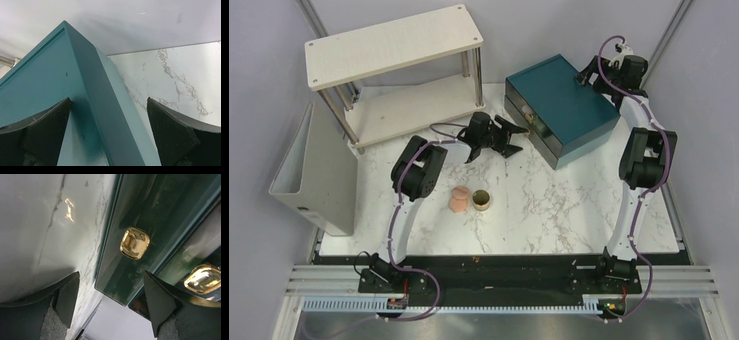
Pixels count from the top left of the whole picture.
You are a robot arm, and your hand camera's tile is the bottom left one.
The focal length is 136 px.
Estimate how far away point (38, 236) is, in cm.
7.6
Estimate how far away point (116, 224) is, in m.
0.16
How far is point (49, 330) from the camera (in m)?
0.08
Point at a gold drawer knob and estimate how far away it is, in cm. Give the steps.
Location: (134, 243)
Opposite edges: (128, 256), (140, 230)
Apparent size = sqrt((140 - 128)^2 + (256 - 230)^2) = 29 px
Actual size ≈ 3.3 cm
Depth = focal length * actual size / apparent size = 136 * 3.3 / 29 = 15.5 cm
